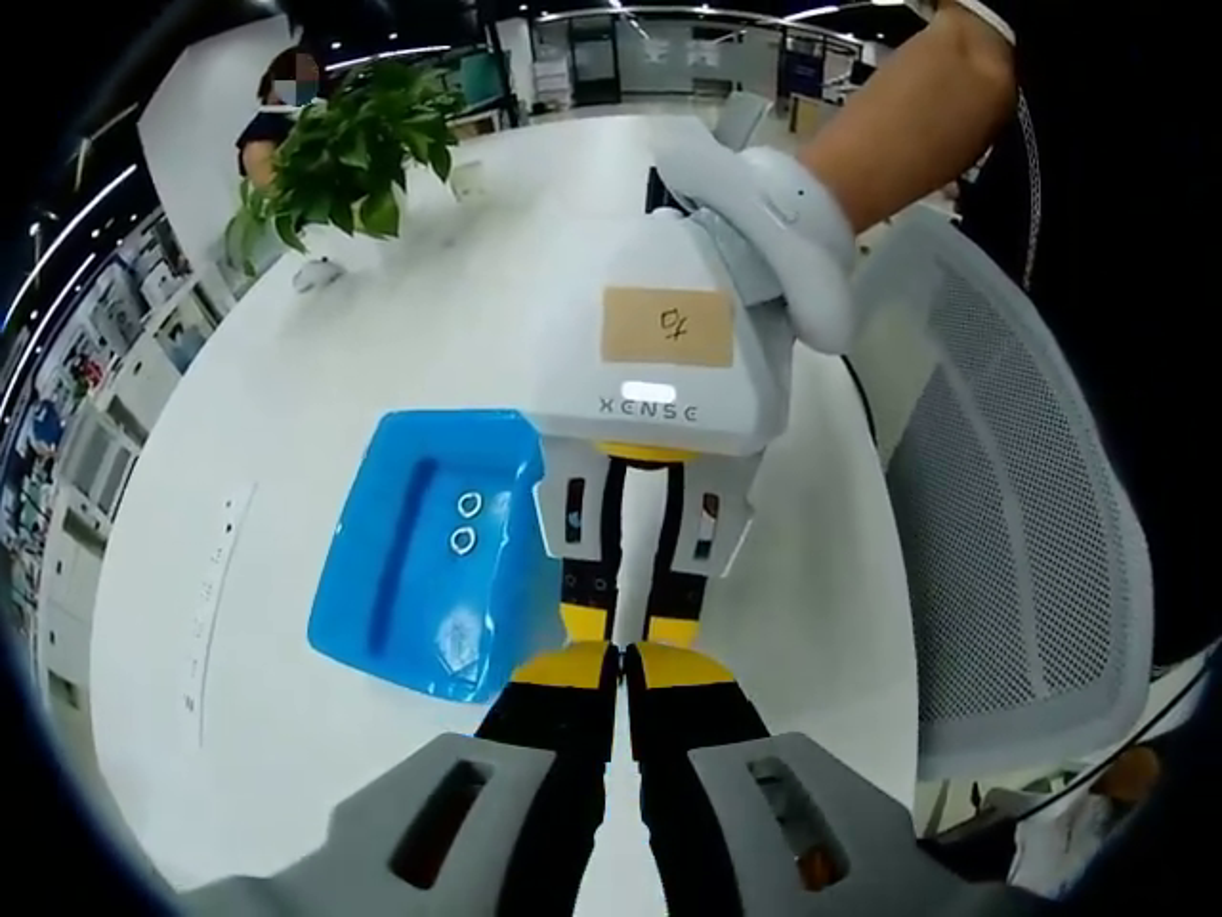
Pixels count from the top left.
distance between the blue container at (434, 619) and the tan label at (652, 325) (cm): 23
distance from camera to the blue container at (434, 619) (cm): 22
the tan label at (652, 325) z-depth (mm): 75
